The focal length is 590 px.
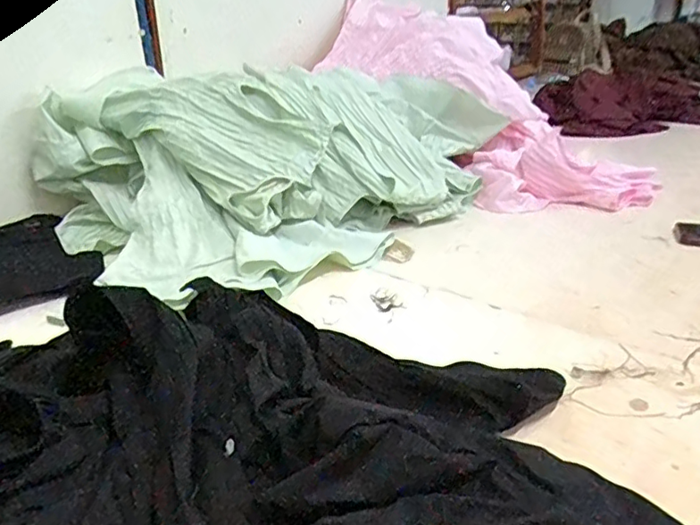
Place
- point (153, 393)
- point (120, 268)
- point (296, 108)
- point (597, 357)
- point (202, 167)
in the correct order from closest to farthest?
point (153, 393)
point (597, 357)
point (120, 268)
point (202, 167)
point (296, 108)

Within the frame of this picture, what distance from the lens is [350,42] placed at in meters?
1.533

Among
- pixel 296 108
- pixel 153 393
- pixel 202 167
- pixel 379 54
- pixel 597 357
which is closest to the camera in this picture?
pixel 153 393

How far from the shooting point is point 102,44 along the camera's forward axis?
1.148 metres

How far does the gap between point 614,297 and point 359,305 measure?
13.68 inches

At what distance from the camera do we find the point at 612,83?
5.411 ft

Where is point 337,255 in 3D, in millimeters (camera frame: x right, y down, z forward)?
(-20, -10, 909)

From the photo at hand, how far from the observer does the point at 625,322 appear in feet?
2.466

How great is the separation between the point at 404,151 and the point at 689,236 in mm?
522

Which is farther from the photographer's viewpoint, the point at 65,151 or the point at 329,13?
the point at 329,13

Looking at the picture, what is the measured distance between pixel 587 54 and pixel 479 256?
73.27 inches

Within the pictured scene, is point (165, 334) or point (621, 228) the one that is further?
point (621, 228)

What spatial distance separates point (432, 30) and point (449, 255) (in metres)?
0.772

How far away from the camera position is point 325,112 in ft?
3.653

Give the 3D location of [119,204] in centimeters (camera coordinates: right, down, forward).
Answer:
(-40.0, -10.0, 102.4)

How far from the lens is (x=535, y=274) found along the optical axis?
0.857 m

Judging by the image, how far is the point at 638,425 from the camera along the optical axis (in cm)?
57.6

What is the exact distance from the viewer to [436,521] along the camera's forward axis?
42.8cm

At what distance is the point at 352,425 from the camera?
0.477 meters

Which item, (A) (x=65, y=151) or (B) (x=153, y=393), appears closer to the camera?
(B) (x=153, y=393)

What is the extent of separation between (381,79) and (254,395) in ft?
3.381

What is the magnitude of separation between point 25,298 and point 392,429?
60.6 cm

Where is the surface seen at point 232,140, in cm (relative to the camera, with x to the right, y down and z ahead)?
(-19.8, -20.6, 99.8)
